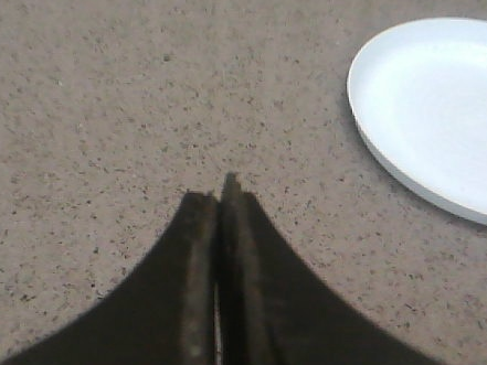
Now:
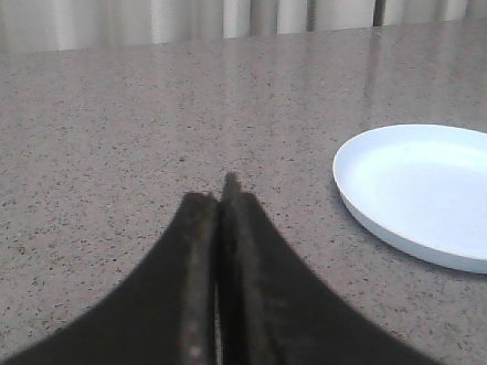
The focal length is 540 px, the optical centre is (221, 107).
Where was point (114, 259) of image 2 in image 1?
[88, 201]
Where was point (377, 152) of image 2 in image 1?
[399, 54]
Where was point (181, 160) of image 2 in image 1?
[166, 59]
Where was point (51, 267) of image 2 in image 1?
[14, 210]
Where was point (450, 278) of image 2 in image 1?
[474, 233]
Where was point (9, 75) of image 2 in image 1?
out of view
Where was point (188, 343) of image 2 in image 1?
on the gripper
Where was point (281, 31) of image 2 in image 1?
out of view
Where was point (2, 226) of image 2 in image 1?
out of view
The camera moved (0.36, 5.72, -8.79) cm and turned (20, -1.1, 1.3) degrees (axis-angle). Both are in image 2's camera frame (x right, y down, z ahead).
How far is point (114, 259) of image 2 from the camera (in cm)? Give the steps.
In image 1: (88, 201)
Lens distortion: small
With the camera's turn undone = (88, 201) rotated by (-20, 1.1, -1.3) degrees = (86, 420)
Disparity in y = 420 − 259 = 161 px
Pixels from centre = 420 − 107 = 313 px
Depth = (focal length × move down − pixels from centre × move ahead) ÷ disparity = (540 × 5.72 − 313 × (-8.79)) ÷ 161 = (3088.8 − (-2751.27)) ÷ 161 = 5840.07 ÷ 161 = 36.3 cm
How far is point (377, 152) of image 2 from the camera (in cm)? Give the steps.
In image 1: (399, 54)
Lens distortion: small
With the camera's turn undone = (399, 54) rotated by (-20, 1.1, -1.3) degrees = (416, 241)
Disparity in y = 241 − 152 = 89 px
Pixels from centre = 241 − 107 = 134 px
Depth = (focal length × move down − pixels from centre × move ahead) ÷ disparity = (540 × 5.72 − 134 × (-8.79)) ÷ 89 = (3088.8 − (-1177.86)) ÷ 89 = 4266.66 ÷ 89 = 47.9 cm
